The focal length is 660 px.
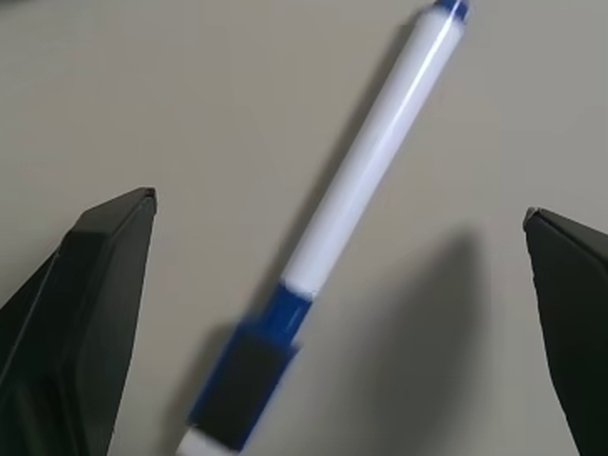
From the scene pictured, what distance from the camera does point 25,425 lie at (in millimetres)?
80

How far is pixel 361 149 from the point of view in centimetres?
15.4

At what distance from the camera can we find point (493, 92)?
156 millimetres

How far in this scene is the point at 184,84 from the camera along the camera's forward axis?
0.166 meters

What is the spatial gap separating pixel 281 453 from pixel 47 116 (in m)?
0.104

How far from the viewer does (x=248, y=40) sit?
16.5 cm

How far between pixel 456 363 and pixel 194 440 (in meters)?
0.062

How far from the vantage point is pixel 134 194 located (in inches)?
4.86

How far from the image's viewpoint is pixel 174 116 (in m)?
0.166

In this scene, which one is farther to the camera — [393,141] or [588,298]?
[393,141]

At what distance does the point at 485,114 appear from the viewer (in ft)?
0.511

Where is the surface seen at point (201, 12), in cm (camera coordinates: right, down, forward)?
(-2.7, -5.6, 16.8)

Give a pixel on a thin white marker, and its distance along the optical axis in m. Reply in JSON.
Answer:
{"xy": [339, 211], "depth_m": 0.153}

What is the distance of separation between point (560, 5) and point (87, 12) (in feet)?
0.396

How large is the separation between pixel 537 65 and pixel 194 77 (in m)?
0.084

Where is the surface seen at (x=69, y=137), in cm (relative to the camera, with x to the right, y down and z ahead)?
(-6.2, -2.4, 16.9)

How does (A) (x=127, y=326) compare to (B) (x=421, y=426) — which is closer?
(A) (x=127, y=326)
